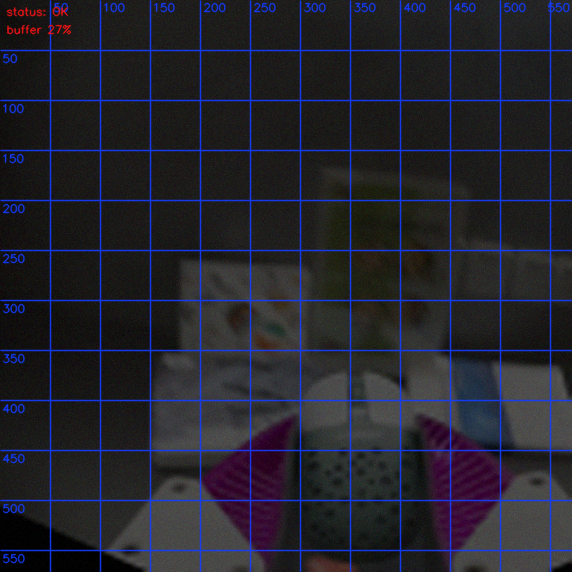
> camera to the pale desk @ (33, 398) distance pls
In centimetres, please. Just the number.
44.2
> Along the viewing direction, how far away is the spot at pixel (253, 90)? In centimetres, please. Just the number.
55.7
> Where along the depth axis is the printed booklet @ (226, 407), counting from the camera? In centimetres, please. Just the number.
49.4
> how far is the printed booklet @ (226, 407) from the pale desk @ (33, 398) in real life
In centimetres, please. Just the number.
29.5
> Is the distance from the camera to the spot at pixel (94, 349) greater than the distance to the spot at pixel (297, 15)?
Yes.
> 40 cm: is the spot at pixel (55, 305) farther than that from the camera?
Yes.
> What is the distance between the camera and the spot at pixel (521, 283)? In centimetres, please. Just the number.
62.2
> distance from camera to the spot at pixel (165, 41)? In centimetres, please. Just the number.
53.3
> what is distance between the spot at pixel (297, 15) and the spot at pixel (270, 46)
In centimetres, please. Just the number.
7.0
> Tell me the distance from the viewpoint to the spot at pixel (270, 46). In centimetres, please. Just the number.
53.1
